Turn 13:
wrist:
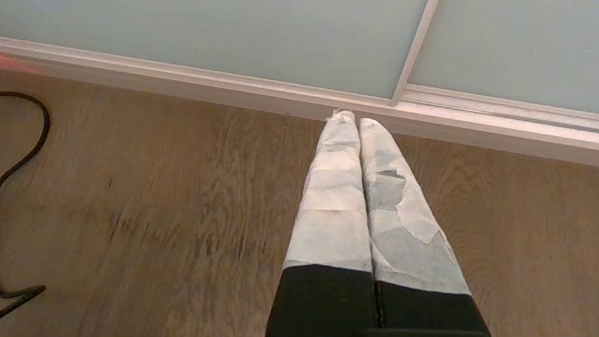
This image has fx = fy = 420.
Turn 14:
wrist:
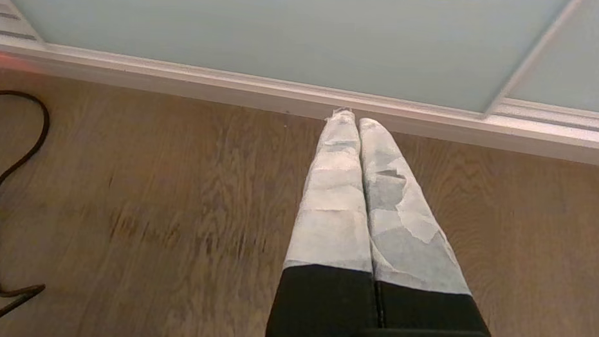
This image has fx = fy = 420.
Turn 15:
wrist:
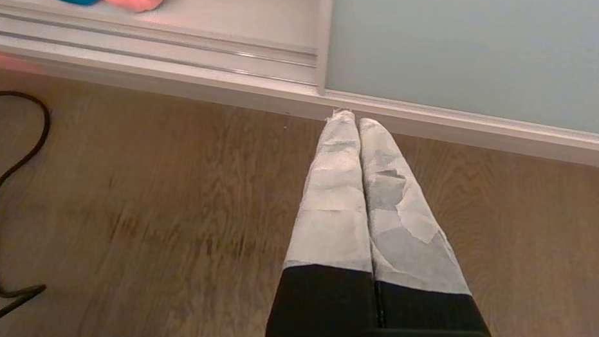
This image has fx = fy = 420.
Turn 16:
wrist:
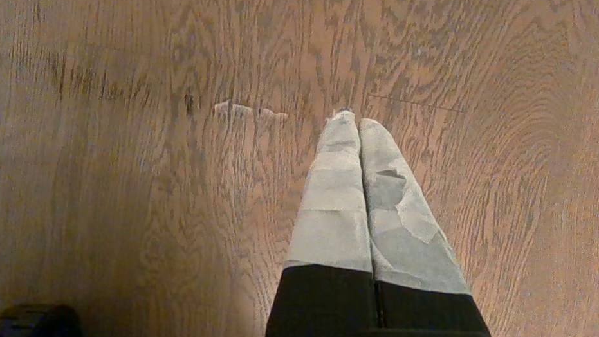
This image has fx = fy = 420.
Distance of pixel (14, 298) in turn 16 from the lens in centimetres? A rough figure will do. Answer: That's 57 cm.
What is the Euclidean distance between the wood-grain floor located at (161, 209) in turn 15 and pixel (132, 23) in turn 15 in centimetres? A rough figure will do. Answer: The distance is about 36 cm.
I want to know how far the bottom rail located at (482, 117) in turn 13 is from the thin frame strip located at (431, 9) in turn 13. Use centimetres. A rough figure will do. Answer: 27 cm
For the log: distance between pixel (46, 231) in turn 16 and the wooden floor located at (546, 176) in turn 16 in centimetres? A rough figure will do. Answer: ~66 cm
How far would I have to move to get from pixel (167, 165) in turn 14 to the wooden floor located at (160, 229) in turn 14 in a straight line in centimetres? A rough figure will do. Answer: Approximately 11 cm.
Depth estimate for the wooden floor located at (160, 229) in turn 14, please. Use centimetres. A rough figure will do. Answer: Its depth is about 70 cm.
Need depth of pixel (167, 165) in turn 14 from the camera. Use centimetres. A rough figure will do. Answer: Estimated at 74 cm.
